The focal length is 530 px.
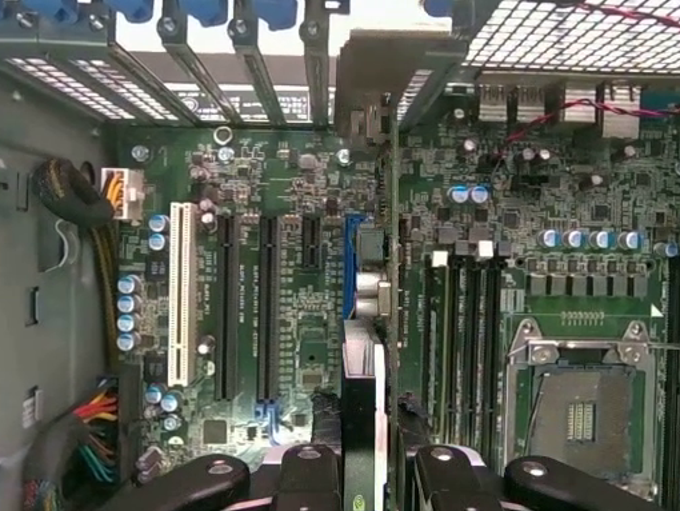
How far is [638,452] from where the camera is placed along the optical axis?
0.864ft

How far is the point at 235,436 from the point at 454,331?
12.0 centimetres

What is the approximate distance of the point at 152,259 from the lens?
254 mm

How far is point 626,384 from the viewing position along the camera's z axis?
26.1cm

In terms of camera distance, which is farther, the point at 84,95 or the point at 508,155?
the point at 508,155

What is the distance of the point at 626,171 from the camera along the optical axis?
0.261 meters

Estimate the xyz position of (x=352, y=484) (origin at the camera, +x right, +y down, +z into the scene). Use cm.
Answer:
(0.3, 5.8, 13.2)

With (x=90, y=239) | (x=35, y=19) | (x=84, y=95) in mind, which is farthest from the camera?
(x=90, y=239)

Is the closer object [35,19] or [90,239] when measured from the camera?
[35,19]

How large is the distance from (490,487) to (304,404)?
16.9cm

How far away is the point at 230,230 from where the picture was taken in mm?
254

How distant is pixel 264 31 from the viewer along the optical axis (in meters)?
0.149

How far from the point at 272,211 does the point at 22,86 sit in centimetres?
11.6

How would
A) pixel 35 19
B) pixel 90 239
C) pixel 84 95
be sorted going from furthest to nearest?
1. pixel 90 239
2. pixel 84 95
3. pixel 35 19

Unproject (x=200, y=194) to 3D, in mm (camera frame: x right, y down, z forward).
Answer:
(-68, -30, 256)

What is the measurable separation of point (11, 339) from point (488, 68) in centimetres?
21.5

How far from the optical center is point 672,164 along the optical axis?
26.2 centimetres

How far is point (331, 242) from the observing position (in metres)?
0.259

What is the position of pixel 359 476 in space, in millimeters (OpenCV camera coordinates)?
(5, 56, 132)

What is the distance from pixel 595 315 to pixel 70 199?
24.4cm

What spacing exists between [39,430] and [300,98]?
166 mm

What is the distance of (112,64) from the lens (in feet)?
0.542
